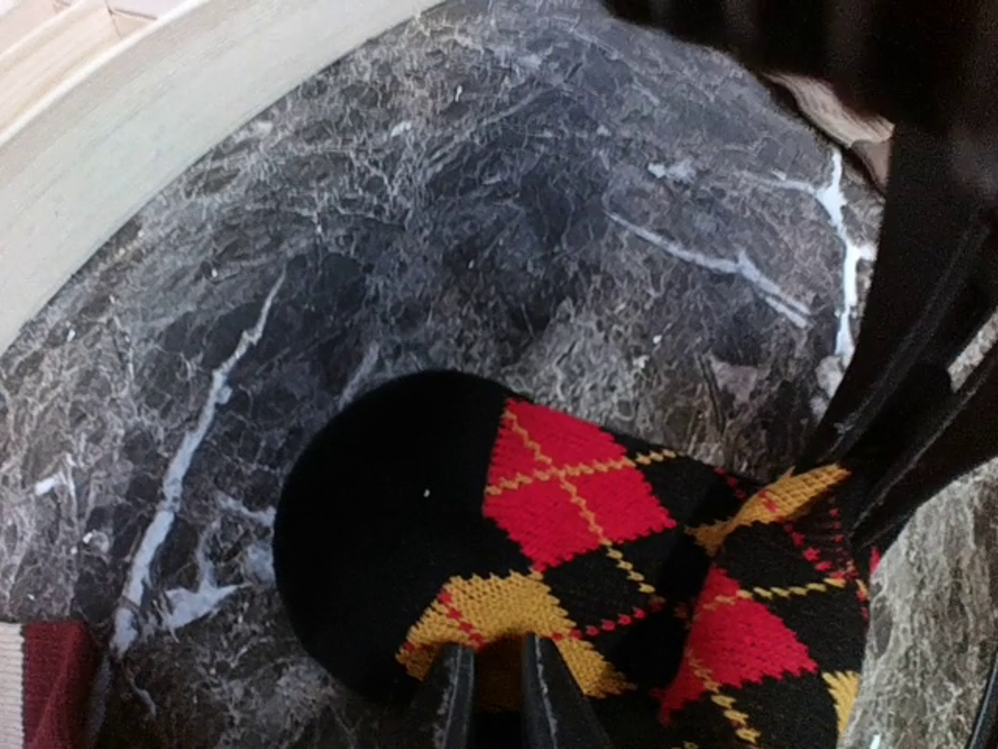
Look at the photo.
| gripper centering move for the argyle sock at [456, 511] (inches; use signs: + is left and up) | (+0.3, +0.8) |
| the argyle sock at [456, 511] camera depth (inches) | 4.1 |
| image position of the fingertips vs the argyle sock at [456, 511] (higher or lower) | lower |
